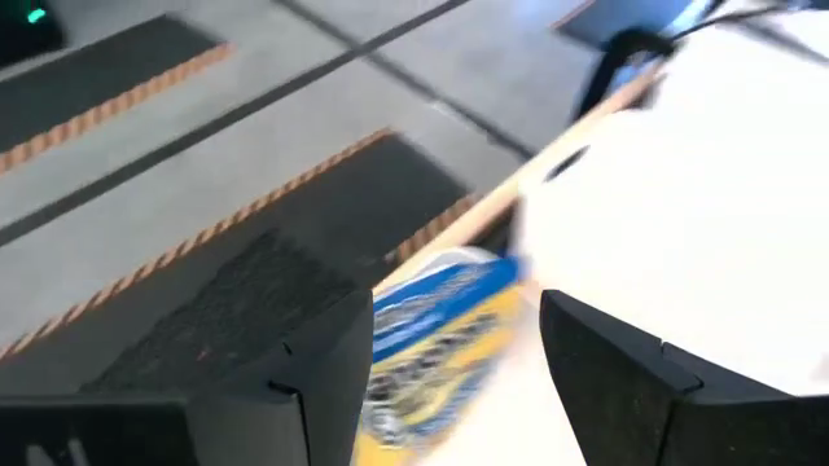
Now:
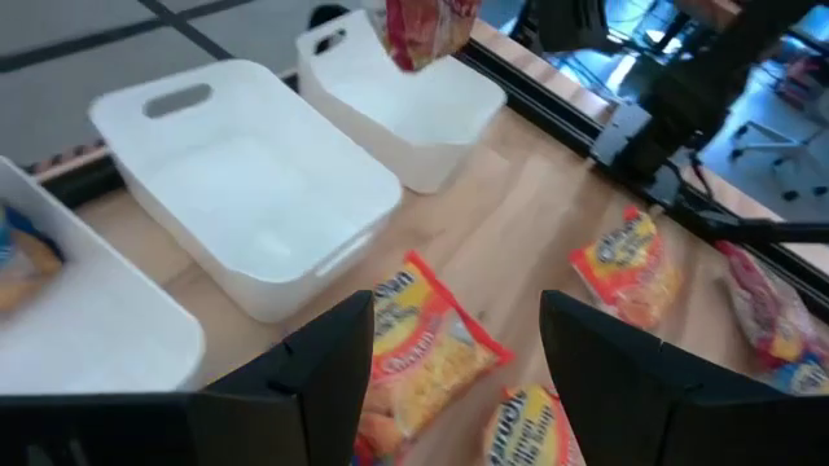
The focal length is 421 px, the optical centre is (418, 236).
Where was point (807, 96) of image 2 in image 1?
out of view
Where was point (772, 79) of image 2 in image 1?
out of view
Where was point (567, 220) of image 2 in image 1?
out of view
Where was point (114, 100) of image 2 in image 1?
[530, 174]
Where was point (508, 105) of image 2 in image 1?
out of view
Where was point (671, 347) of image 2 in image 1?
on the gripper
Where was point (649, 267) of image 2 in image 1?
out of view
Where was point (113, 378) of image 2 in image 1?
out of view
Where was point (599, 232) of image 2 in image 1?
out of view
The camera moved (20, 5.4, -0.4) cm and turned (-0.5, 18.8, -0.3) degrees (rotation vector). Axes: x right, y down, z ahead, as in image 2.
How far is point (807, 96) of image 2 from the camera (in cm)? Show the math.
Match in image 1: out of view, so can't triangulate
Depth ≈ 351.5 cm
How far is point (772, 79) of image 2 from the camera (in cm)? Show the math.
Match in image 1: out of view, so can't triangulate
Depth ≈ 378.6 cm
